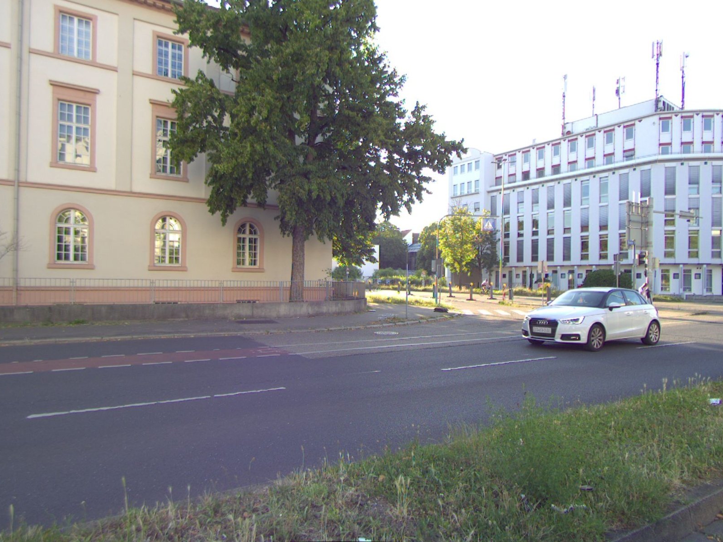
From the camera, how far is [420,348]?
982 centimetres

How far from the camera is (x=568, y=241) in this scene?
6237cm

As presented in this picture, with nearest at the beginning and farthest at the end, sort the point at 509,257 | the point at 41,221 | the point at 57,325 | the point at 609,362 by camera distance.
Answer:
1. the point at 609,362
2. the point at 57,325
3. the point at 41,221
4. the point at 509,257

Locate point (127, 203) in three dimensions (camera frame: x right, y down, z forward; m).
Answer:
(-9.72, -2.69, 18.16)

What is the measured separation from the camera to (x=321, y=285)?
22.6 m

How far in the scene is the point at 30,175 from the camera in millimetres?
16506

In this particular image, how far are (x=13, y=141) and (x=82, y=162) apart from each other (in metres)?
2.24

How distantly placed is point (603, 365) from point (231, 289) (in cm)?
1614

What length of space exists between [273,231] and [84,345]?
12.2 m

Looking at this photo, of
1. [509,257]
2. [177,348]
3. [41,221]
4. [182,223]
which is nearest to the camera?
[177,348]

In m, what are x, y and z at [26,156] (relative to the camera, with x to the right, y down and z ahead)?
(-12.67, -4.16, 16.46)

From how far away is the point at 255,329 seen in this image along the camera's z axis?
13599 millimetres

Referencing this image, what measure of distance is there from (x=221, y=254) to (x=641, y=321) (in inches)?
637

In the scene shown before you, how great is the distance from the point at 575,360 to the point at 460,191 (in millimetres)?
69617

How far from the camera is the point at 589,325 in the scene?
1033cm

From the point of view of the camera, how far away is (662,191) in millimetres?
54292

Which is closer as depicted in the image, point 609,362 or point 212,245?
point 609,362

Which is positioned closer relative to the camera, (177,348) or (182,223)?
(177,348)

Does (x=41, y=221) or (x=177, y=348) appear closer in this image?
(x=177, y=348)

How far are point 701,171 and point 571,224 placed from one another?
48.7 feet

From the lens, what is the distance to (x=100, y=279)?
1762cm

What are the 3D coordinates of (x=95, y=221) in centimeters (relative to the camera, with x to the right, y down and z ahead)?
(-1071, -190, 1755)

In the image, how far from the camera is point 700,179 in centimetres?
5342
